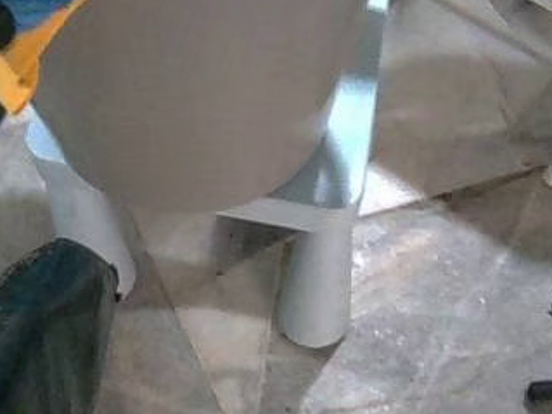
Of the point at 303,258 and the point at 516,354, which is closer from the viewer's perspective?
the point at 303,258

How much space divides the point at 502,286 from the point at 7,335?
2.840ft

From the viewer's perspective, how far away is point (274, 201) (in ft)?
1.994

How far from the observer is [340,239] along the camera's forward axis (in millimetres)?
653

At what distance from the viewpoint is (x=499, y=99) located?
3.335 ft

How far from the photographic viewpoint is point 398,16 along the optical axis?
3.566ft

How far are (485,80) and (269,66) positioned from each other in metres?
0.696

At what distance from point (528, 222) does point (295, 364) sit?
0.368 m

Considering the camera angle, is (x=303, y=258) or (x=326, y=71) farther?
(x=303, y=258)

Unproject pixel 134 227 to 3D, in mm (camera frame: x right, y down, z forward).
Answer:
(-180, 28, 889)

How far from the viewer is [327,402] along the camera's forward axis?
791mm

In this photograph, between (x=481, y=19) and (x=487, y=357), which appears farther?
(x=481, y=19)

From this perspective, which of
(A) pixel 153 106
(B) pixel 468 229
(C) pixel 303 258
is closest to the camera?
(A) pixel 153 106

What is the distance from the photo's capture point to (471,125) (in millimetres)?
991

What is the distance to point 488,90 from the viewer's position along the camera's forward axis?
1.023 m

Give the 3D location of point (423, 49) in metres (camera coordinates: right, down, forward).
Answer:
(0.218, -0.231, 1.056)

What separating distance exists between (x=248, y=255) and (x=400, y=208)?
0.695ft

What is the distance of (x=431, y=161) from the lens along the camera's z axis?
959 millimetres

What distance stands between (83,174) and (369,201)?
0.470 m

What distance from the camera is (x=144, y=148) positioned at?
1.530 feet

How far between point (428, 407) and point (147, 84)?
556 millimetres

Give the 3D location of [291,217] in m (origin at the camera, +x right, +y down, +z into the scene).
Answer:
(0.014, 0.010, 0.623)

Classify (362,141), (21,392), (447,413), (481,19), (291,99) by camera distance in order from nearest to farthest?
(21,392), (291,99), (362,141), (447,413), (481,19)
